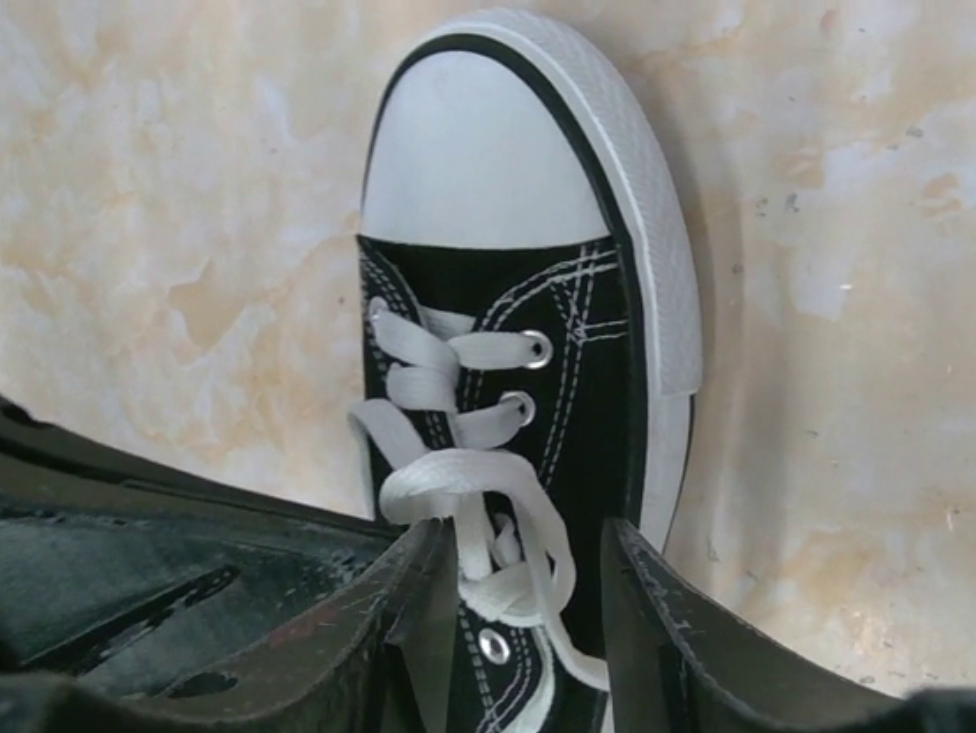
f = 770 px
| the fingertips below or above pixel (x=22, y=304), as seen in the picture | below |
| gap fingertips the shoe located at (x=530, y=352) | 0.05 m |
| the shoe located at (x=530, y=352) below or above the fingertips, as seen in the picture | above |
